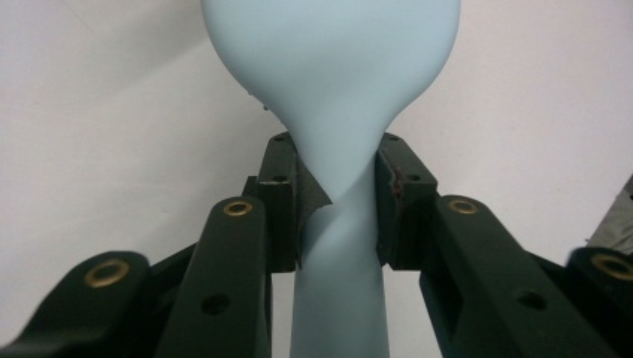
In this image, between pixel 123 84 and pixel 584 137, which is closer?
pixel 123 84

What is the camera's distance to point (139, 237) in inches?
5.91

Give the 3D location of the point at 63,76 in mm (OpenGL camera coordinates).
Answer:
(-131, 53, -167)

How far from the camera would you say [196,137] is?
167mm

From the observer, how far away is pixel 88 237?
0.147 metres

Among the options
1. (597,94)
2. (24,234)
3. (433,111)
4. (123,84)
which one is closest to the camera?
(24,234)

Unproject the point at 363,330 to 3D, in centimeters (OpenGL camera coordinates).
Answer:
(1.2, -3.9, -8.2)

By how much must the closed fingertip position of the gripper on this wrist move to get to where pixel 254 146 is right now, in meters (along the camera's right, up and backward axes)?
(-0.037, 0.012, -0.062)

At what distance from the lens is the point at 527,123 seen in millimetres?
197

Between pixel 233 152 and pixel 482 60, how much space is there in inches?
6.54

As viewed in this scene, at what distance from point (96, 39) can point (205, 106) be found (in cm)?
7.1

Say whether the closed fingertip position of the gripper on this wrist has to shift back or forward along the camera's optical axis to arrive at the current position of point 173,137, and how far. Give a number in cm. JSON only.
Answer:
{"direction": "forward", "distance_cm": 5.8}

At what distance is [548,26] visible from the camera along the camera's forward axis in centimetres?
22.2

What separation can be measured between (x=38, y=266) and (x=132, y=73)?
0.336 ft

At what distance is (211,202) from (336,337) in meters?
0.100

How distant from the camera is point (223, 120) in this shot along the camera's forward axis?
0.563 ft

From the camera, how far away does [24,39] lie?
16.9 cm

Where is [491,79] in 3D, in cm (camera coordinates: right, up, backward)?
(11.0, 6.3, -20.3)

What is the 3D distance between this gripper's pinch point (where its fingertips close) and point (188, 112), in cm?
10.0

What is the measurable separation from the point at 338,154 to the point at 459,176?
121mm

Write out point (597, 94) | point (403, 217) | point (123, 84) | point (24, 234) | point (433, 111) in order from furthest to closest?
point (597, 94)
point (433, 111)
point (123, 84)
point (24, 234)
point (403, 217)

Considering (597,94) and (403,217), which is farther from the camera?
(597,94)

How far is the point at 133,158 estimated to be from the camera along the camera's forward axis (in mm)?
160

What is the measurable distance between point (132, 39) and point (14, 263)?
0.405 ft

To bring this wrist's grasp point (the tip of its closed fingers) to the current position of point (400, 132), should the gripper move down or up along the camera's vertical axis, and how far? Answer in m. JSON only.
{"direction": "up", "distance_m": 0.022}

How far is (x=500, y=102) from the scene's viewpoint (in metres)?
0.199

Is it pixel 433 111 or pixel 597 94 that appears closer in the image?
pixel 433 111
